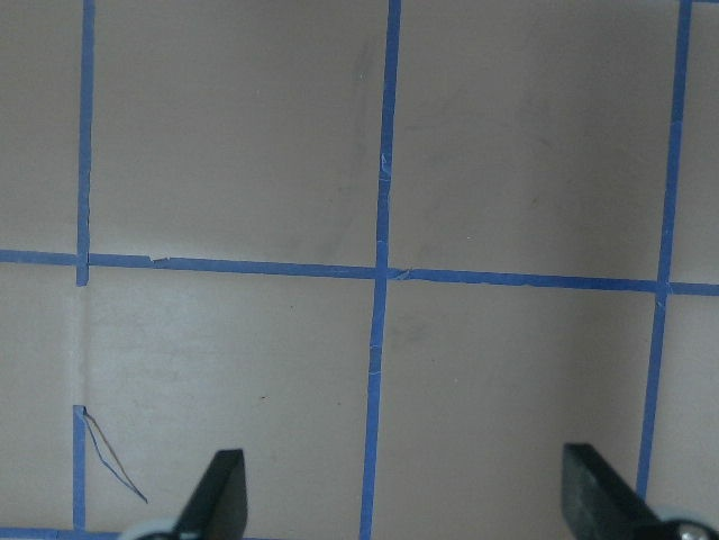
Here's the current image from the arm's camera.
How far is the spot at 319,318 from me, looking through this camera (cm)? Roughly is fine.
44 cm.

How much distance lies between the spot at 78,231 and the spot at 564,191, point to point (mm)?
401 mm.

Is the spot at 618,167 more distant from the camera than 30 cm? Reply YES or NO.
YES.

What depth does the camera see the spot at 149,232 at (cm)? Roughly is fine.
43 cm.

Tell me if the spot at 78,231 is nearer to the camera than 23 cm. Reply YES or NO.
NO.

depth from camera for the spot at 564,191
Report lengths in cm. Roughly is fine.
43 cm.

